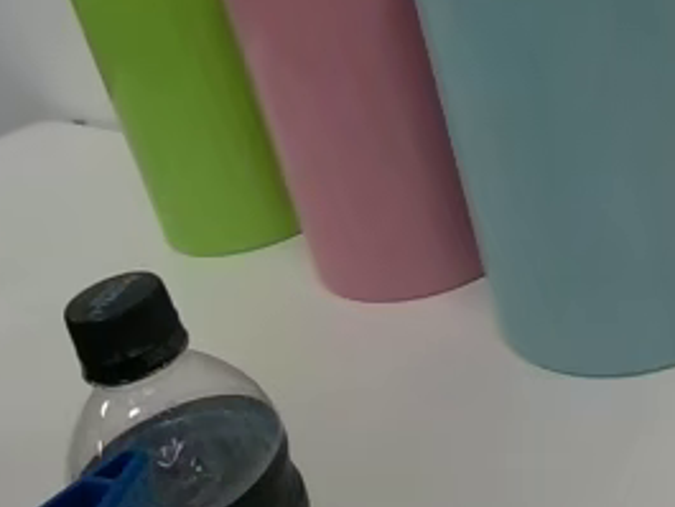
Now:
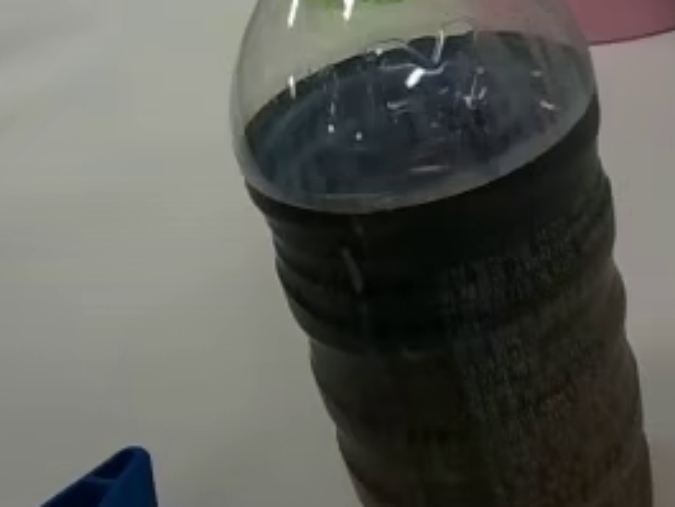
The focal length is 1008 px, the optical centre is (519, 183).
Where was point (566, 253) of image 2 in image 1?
out of view
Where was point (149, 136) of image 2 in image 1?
[45, 393]
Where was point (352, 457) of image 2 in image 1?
out of view
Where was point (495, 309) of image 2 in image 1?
out of view
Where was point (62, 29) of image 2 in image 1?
out of view
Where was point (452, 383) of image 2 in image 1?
out of view
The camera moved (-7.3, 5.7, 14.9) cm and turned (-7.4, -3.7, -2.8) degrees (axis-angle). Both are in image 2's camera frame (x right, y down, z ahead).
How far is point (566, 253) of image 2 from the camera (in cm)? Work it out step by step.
In image 1: out of view, so can't triangulate
Depth ≈ 18.4 cm
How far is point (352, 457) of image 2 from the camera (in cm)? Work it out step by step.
In image 1: out of view, so can't triangulate
Depth ≈ 21.0 cm
